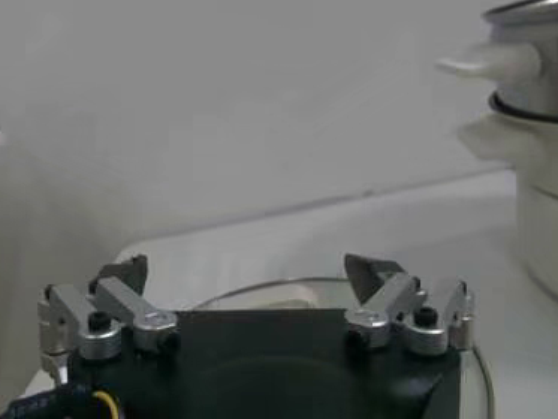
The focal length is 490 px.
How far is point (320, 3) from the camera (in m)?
0.64
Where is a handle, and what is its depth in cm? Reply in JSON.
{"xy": [507, 63], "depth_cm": 33.0}
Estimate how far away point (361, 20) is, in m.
0.64
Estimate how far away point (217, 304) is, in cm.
49.1
